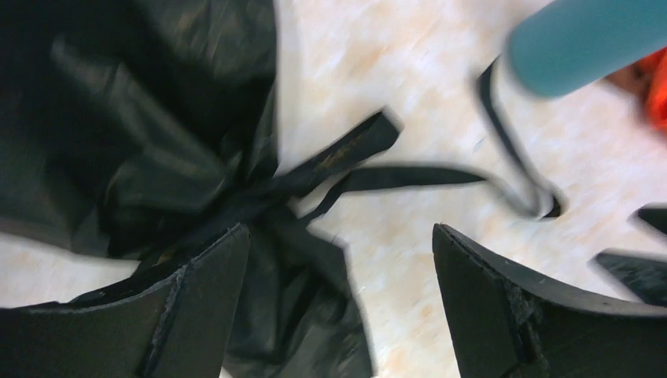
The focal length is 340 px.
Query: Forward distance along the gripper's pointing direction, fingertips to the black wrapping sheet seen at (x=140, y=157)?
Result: roughly 5.3 centimetres
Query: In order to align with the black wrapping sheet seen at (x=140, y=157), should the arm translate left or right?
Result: left
